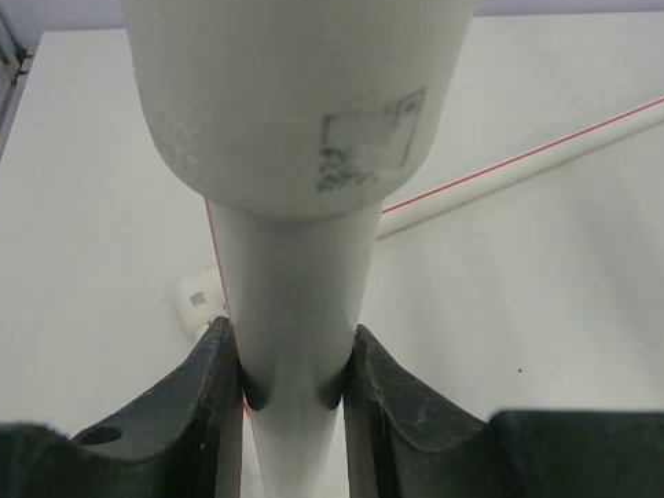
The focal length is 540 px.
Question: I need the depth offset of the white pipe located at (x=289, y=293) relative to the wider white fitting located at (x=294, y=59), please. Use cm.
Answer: 3.3

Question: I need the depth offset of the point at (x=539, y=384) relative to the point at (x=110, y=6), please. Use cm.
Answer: -20.8

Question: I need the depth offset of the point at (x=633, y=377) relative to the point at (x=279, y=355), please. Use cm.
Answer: 31.4

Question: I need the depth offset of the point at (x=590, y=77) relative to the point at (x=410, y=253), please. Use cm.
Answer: 14.0

